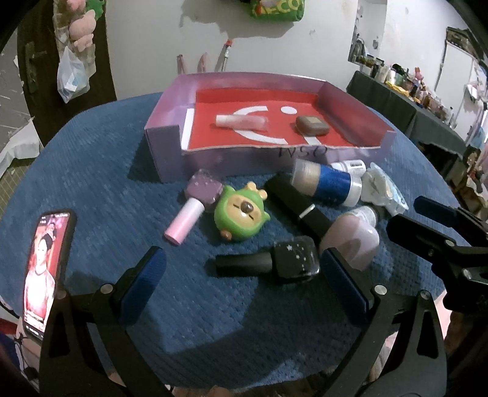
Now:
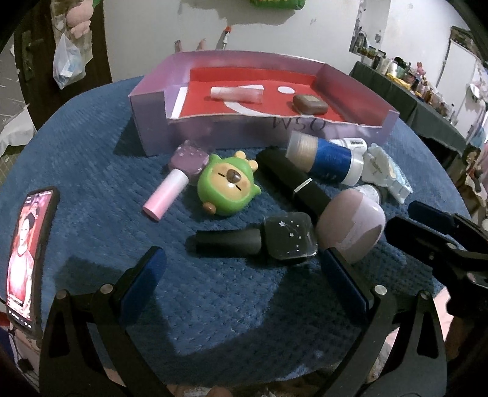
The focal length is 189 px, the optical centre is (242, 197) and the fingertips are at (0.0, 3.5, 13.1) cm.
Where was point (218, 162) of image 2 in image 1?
[232, 194]
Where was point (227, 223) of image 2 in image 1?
[240, 246]
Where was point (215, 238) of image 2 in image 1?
[231, 260]
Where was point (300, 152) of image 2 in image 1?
[304, 179]
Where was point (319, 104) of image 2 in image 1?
[321, 126]
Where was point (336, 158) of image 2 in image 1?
[337, 184]
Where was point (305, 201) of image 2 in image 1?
[309, 225]
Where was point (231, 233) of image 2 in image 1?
[245, 256]
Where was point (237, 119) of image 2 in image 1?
[246, 150]
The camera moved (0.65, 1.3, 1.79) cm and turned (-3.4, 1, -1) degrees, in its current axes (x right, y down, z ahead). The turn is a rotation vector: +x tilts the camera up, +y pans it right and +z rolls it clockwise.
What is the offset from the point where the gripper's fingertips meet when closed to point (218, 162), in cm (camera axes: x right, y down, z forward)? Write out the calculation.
Same point in image 1: (232, 194)
Lens distortion: small
With the camera's turn undone = (232, 194) rotated by (3.4, -1, 1) degrees = (229, 183)
Parallax in y = 183 - 162 = 21 px
Pixels from centre = 183 - 197 = -14 px
Depth = (focal length * move down - pixels from centre * move ahead) / parallax = (189 * 1.3 - (-14) * 1.79) / 21 = (245.7 - (-25.06)) / 21 = 270.76 / 21 = 12.9 cm
Right of the camera = (x - centre x) * depth / focal length = (218 - 242) * 12.9 / 189 = -1.6 cm
Down from the camera = (y - centre y) * depth / focal length = (162 - 197) * 12.9 / 189 = -2.4 cm
Offset = (right, down, depth) - fingertips = (-1.6, -2.4, 12.9) - (0.0, 3.5, 13.1) = (-1.6, -5.9, -0.2) cm
Between the fingers? no
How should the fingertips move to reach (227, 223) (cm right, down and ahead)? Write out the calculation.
Same point in image 1: (240, 246)
Lens distortion: too large to triangulate
Depth by eye ≈ 13.9 cm
Right of the camera = (x - centre x) * depth / focal length = (227 - 242) * 13.9 / 189 = -1.1 cm
Down from the camera = (y - centre y) * depth / focal length = (223 - 197) * 13.9 / 189 = 1.9 cm
Offset = (right, down, depth) - fingertips = (-1.1, 1.9, 13.9) - (0.0, 3.5, 13.1) = (-1.1, -1.6, 0.8) cm
Between the fingers? maybe
